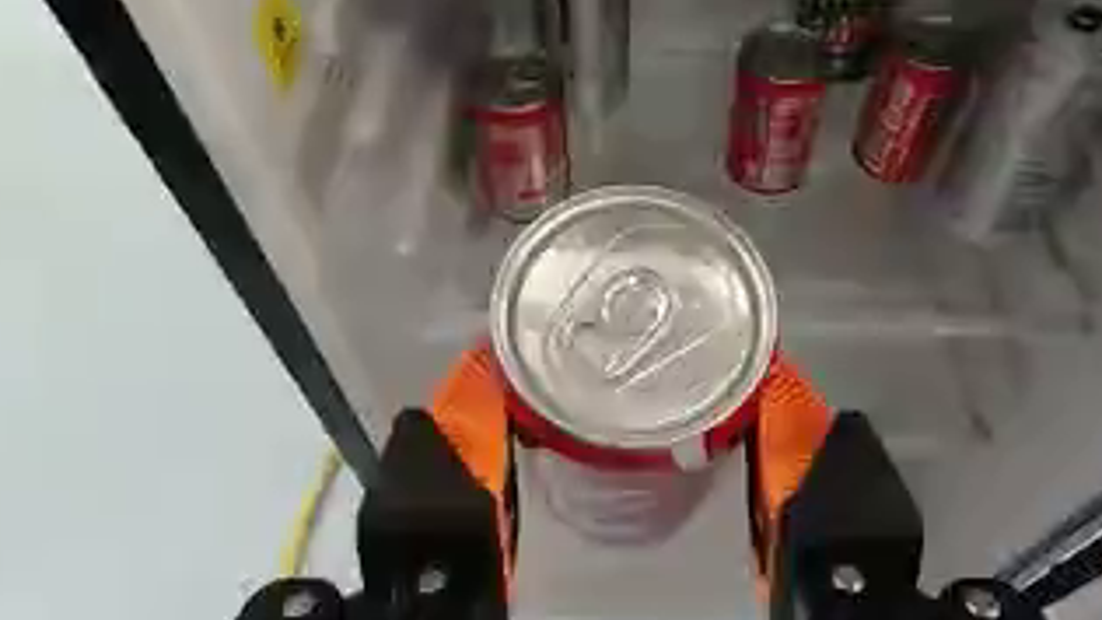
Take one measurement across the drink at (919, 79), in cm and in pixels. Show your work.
Physical size: about 10.9 cm
Endpoints: (872, 176), (950, 19)
Size in the image = sqrt((950 - 872)^2 + (176 - 19)^2) = 175 px
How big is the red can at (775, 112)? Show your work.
Physical size: about 11.1 cm
Endpoints: (766, 194), (786, 23)
Size in the image = sqrt((786 - 766)^2 + (194 - 23)^2) = 172 px
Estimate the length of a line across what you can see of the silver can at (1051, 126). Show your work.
Physical size: about 6.2 cm
Endpoints: (985, 91), (1087, 146)
Size in the image = sqrt((1087 - 985)^2 + (146 - 91)^2) = 116 px
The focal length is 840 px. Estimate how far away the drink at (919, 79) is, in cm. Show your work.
Distance from the camera = focal length * physical size / size in the image = 840 * 10.9 / 175 = 52.3 cm
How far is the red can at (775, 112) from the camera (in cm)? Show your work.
Distance from the camera = focal length * physical size / size in the image = 840 * 11.1 / 172 = 54.2 cm
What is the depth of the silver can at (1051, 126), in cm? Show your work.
Distance from the camera = focal length * physical size / size in the image = 840 * 6.2 / 116 = 44.9 cm
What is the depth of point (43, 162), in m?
1.07
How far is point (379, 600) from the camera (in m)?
0.13
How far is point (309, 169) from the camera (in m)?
0.31
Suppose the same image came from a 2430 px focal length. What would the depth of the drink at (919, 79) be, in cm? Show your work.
Distance from the camera = focal length * physical size / size in the image = 2430 * 10.9 / 175 = 151.4 cm
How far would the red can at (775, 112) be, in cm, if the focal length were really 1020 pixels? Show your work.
Distance from the camera = focal length * physical size / size in the image = 1020 * 11.1 / 172 = 65.8 cm
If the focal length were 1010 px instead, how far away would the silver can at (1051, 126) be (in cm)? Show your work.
Distance from the camera = focal length * physical size / size in the image = 1010 * 6.2 / 116 = 54.0 cm
